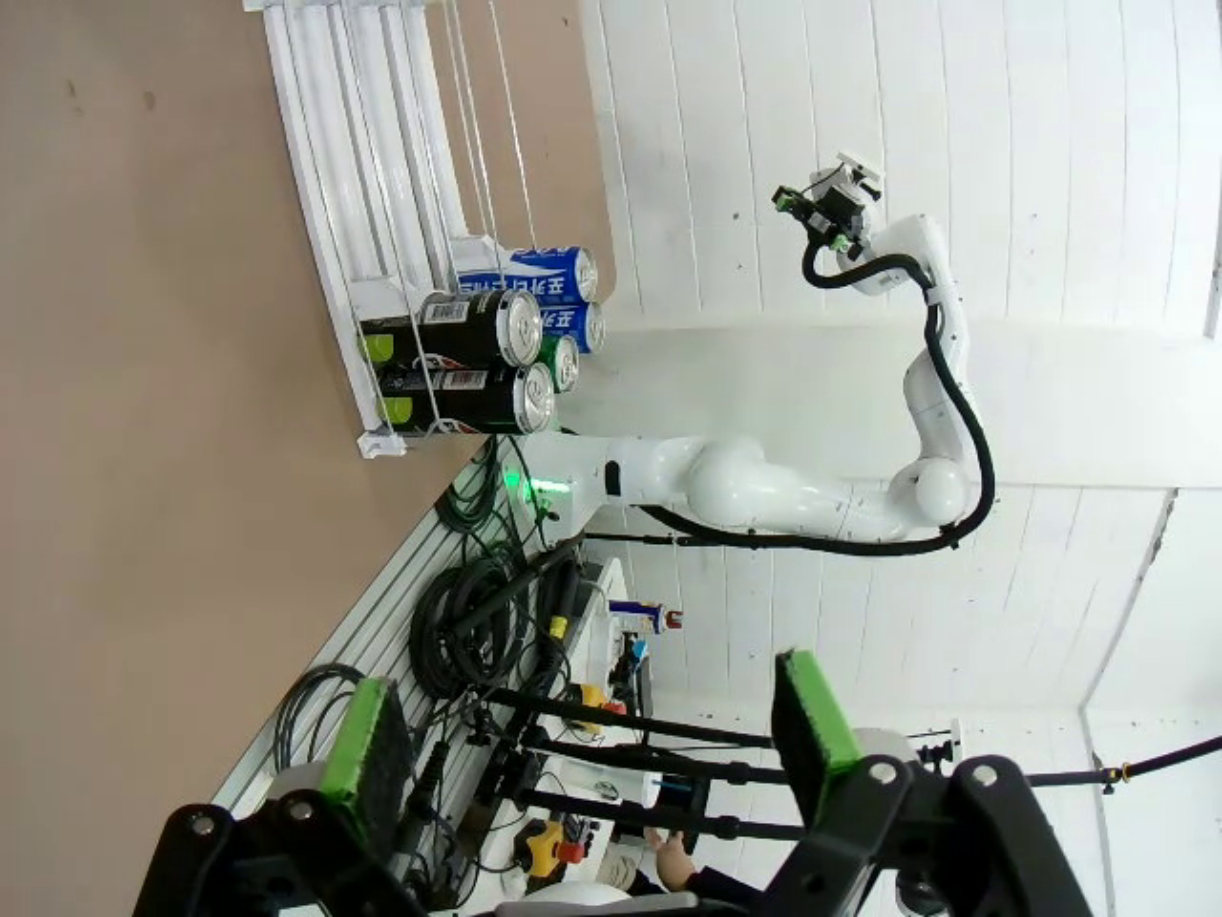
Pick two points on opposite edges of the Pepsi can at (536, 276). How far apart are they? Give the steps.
True size ≈ 13.0 cm
Endpoints: (459, 276), (596, 276)
Size in pixels = 596 − 459 = 137 px
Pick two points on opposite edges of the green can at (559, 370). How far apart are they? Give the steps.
True size ≈ 4.7 cm
Endpoints: (557, 337), (562, 393)
Size in pixels = √((562 − 557)² + (393 − 337)²) = 56 px
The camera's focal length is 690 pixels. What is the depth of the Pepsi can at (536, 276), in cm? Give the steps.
Depth = focal length × true size ÷ size in pixels = 690 × 13.0 ÷ 137 = 65.5 cm
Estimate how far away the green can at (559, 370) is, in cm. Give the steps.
Depth = focal length × true size ÷ size in pixels = 690 × 4.7 ÷ 56 = 57.9 cm
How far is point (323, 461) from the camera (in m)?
0.497
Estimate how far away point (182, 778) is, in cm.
35.6
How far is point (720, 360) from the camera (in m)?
2.138
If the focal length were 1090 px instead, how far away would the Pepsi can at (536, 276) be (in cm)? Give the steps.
Depth = focal length × true size ÷ size in pixels = 1090 × 13.0 ÷ 137 = 103.4 cm
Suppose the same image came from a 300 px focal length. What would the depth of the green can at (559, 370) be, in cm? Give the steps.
Depth = focal length × true size ÷ size in pixels = 300 × 4.7 ÷ 56 = 25.2 cm
